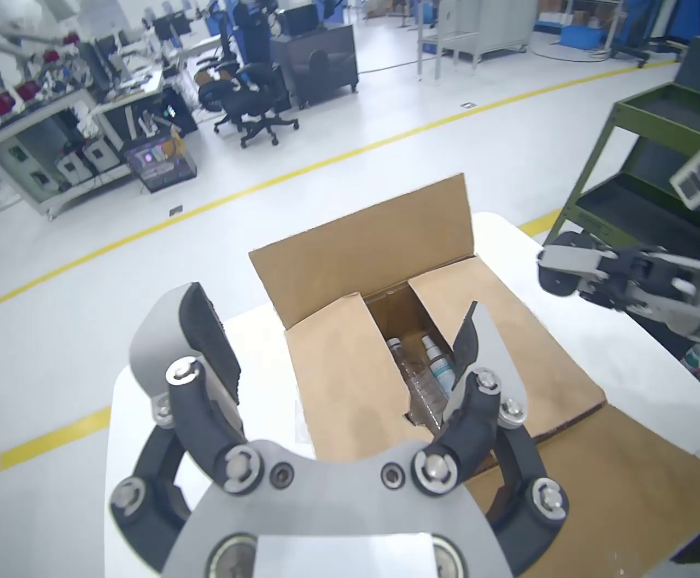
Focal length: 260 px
Seen from the camera, the spot at column 460, row 287 lies at a depth of 1.2 feet.
From the viewpoint of this photo, the spot at column 167, row 207 is 7.0 feet away.
In this image, the depth of the teal label @ column 441, row 371 is roughly 1.4 feet.
The distance of the teal label @ column 441, row 371 from the spot at column 233, row 179 is about 7.9 feet.
